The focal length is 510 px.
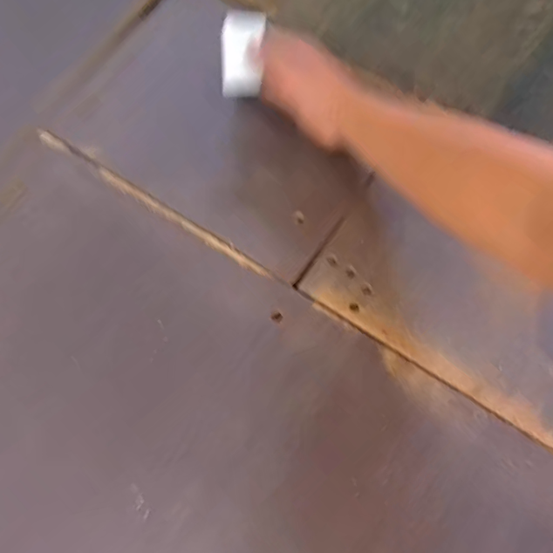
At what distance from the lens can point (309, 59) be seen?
1.629 ft

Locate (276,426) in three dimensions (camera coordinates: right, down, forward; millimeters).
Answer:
(0, 138, 463)

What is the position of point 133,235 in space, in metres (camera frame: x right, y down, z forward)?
(-0.148, -0.042, 0.529)

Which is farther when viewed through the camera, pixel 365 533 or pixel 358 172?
pixel 358 172

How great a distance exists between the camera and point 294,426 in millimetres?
461

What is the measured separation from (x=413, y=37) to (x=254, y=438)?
504 millimetres

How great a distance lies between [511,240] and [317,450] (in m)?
0.245

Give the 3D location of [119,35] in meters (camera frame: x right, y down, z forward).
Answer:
(-0.209, -0.322, 0.691)

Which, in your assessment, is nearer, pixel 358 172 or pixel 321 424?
pixel 321 424

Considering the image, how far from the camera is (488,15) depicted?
1.980 ft

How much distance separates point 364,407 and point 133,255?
274 millimetres

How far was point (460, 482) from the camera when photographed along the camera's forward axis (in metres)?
0.436

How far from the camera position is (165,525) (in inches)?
17.95

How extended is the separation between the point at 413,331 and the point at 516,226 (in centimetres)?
16.3

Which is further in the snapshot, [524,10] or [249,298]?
[524,10]

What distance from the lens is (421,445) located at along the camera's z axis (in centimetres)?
44.7

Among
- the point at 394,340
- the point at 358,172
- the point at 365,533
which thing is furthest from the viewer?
the point at 358,172

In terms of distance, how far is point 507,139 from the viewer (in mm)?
361

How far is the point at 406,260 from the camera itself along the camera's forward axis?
50.3 cm

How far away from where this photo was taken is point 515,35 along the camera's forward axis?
0.593m

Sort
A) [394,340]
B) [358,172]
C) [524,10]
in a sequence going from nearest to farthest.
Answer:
1. [394,340]
2. [358,172]
3. [524,10]

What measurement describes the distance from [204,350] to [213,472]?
0.112 m

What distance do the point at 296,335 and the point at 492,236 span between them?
0.206 meters
